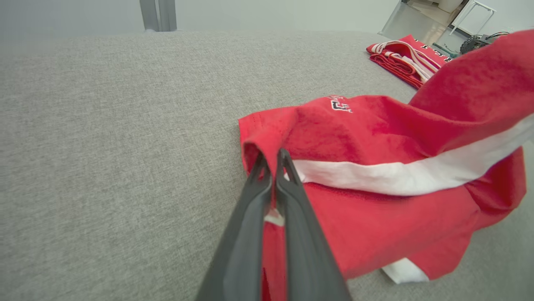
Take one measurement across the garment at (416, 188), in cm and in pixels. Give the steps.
True size ≈ 13.3 cm
Edges: (388, 97), (443, 274)
Size in the image = √((443 − 388)² + (274 − 97)²) = 185 px
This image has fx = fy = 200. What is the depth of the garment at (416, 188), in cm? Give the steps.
Distance from the camera = focal length × true size ÷ size in the image = 200 × 13.3 ÷ 185 = 14.4 cm
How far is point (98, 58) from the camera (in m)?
0.191
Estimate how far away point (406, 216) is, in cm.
12.7
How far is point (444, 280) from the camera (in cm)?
13.6
